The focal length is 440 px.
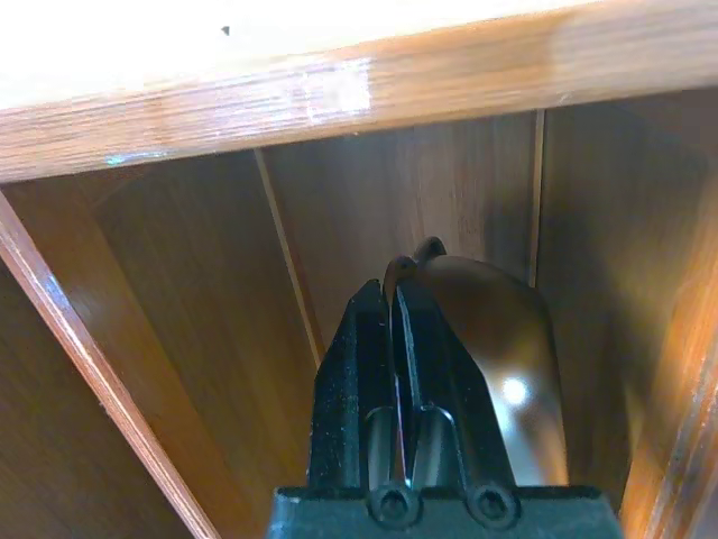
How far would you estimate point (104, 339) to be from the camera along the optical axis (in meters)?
0.129

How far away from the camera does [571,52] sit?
0.066 meters

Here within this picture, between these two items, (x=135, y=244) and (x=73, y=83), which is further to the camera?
(x=135, y=244)

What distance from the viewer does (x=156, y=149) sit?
0.268ft

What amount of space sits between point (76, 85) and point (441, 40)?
6.3 cm

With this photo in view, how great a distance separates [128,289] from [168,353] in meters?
0.032

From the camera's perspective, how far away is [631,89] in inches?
2.67

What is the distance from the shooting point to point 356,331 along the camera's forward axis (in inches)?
3.36

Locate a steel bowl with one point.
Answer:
[494, 348]

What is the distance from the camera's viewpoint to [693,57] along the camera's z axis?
6.5cm

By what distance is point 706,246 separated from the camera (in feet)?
0.307

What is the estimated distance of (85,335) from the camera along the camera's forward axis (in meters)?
0.123

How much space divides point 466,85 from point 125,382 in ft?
0.419

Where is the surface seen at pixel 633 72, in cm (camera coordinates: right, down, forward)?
(4.3, -3.0, 6.6)

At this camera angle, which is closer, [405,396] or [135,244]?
[405,396]

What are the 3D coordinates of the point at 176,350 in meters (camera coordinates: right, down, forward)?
(-0.067, 0.031, 0.168)

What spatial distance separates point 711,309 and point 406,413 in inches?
2.97

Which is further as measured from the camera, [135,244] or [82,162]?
[135,244]
